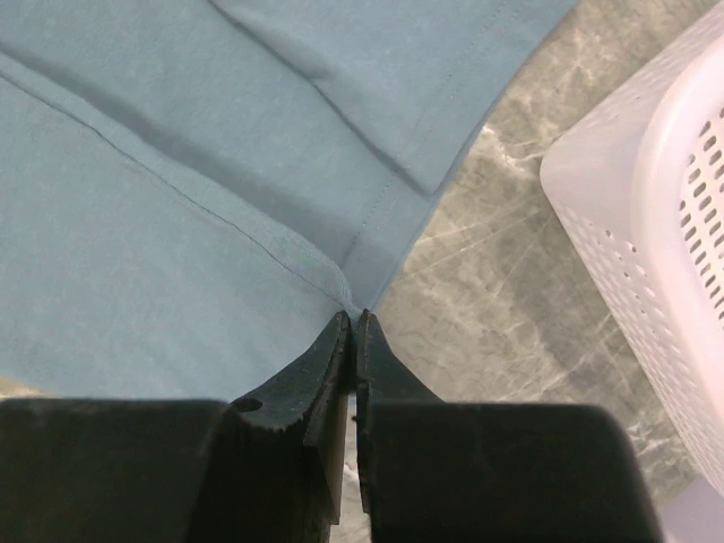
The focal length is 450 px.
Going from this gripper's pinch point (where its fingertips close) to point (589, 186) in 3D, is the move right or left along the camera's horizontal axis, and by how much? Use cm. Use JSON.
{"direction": "right", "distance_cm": 8.4}

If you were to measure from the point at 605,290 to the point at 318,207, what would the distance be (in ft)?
0.48

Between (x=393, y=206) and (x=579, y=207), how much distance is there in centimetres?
7.7

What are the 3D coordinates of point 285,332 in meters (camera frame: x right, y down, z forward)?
(-0.038, 0.028, 0.198)

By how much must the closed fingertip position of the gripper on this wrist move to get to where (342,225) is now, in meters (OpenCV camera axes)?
(-0.007, -0.038, 0.047)

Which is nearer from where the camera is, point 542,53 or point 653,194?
point 653,194

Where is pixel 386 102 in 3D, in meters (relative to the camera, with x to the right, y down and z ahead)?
(0.006, -0.068, 0.182)

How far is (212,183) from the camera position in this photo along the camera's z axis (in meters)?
0.18

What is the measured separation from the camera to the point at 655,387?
259 millimetres

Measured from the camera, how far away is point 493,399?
0.25 metres

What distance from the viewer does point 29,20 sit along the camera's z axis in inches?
5.83

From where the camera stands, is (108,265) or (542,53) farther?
(542,53)

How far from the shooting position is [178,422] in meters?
0.03

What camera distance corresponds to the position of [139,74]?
0.16 m

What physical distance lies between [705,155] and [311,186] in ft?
0.68

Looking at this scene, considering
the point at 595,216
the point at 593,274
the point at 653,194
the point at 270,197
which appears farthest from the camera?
the point at 593,274

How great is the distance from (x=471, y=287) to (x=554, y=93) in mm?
102

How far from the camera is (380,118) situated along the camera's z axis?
183mm

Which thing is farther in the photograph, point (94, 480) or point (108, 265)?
point (108, 265)

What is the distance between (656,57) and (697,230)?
0.10m

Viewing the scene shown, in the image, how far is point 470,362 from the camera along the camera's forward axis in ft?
0.78

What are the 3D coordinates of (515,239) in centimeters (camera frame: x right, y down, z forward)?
(7.3, -1.5, 22.5)

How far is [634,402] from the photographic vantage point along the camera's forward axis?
282mm

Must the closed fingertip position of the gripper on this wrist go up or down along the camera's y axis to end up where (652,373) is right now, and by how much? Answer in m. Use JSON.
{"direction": "down", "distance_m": 0.039}

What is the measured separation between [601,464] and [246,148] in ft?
0.56

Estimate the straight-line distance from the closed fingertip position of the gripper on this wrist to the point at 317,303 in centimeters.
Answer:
4.9

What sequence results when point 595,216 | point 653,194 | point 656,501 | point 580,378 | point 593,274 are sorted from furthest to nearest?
point 656,501 → point 580,378 → point 593,274 → point 595,216 → point 653,194
